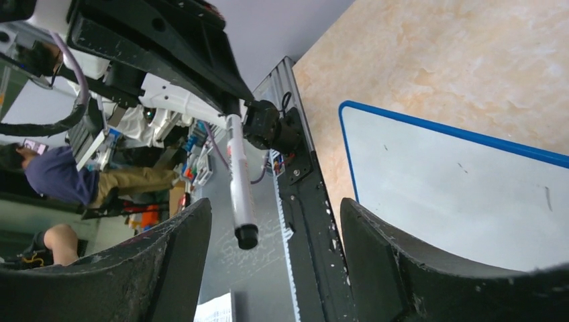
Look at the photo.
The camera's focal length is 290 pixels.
Please tell me the depth of the spot at (x=131, y=48) as seen from the camera. A rough figure will do.
Answer: 200 mm
What's the straight distance from the spot at (x=303, y=268) over to the spot at (x=131, y=48)? A rough figure will do.
Answer: 448 mm
Measure the spot at (x=556, y=31) to the spot at (x=388, y=284), straight line. A rough figure will do.
Answer: 451 mm
